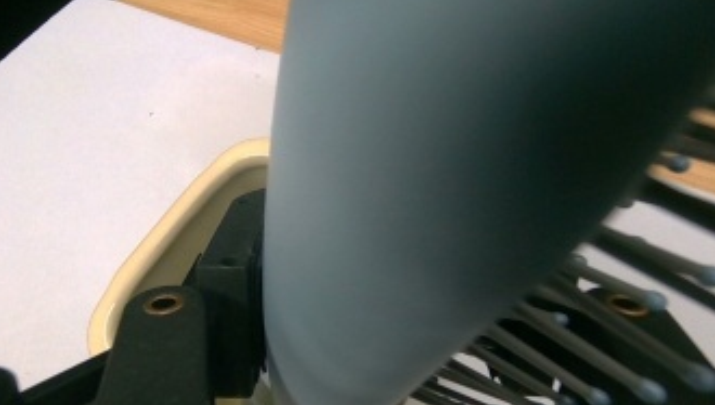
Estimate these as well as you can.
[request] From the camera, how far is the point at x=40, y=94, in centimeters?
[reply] around 33.6 centimeters
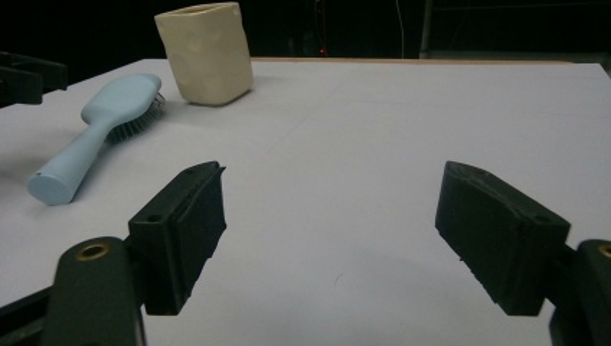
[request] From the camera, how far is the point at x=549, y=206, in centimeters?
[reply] around 18.6 centimeters
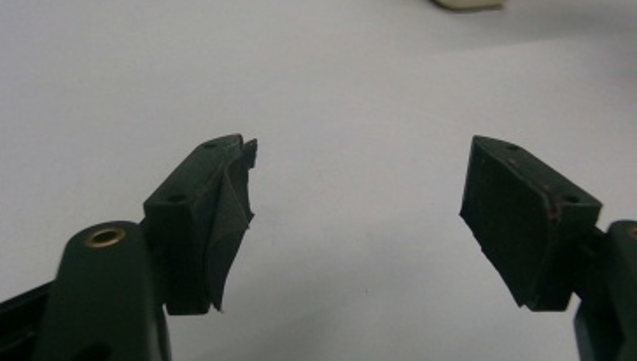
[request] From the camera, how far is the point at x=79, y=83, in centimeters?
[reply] around 19.8 centimeters
